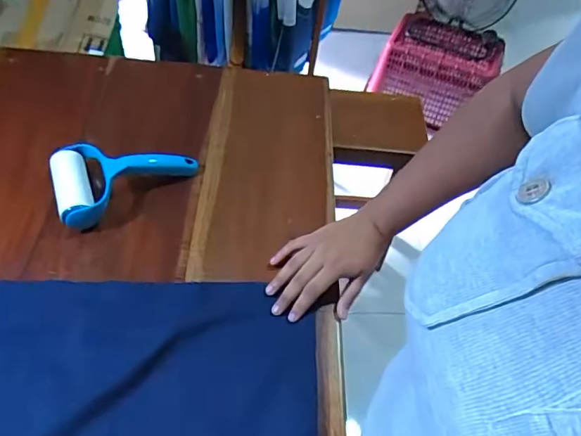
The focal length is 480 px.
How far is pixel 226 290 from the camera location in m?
0.583

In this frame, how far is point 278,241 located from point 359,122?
28.85 inches

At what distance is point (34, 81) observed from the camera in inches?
31.72

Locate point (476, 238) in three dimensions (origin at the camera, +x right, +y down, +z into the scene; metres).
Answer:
(0.088, 0.009, 0.228)

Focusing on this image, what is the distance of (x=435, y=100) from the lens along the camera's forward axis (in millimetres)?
1994

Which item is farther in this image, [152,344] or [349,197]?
[349,197]

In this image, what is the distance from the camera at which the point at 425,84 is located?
201.2 cm

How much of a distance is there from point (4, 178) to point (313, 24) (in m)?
1.040

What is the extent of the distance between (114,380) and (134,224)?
0.212 meters

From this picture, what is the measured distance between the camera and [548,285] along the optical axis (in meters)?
0.194

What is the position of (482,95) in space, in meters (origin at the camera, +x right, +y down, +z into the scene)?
(0.197, -0.125, 0.494)

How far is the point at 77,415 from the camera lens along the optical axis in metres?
0.483

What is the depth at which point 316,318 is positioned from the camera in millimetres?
566

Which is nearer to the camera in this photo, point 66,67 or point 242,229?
point 242,229

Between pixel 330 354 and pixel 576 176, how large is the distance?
1.281 ft

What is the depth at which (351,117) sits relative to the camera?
127.8 cm

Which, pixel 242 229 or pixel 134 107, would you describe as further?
pixel 134 107

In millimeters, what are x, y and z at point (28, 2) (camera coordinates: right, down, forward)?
(-622, -512, 1147)

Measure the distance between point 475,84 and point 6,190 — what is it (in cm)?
180.0

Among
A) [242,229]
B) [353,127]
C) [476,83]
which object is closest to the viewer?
[242,229]

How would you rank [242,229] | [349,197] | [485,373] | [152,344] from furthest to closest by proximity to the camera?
[349,197] → [242,229] → [152,344] → [485,373]

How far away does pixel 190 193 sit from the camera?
689mm

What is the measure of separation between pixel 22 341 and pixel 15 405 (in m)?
0.067
